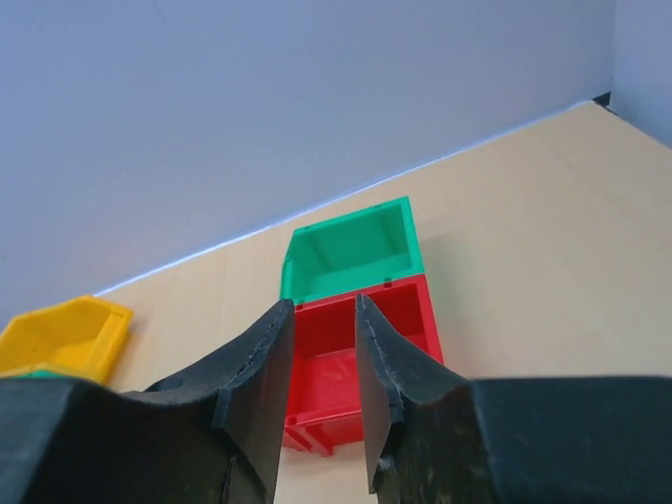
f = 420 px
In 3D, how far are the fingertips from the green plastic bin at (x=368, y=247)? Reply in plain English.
The green plastic bin at (x=368, y=247) lies roughly 355 millimeters from the fingertips.
